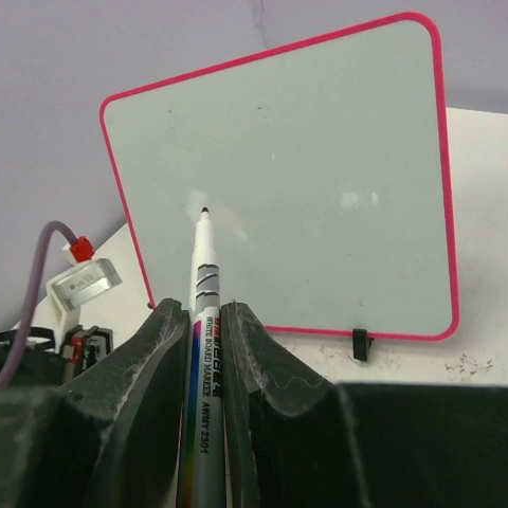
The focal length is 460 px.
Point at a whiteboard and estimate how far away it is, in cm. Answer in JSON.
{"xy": [289, 138], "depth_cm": 40.3}
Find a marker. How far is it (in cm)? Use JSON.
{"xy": [201, 455], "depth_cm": 9.9}
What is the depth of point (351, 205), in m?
0.398
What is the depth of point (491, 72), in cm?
59.7
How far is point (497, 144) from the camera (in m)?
0.571
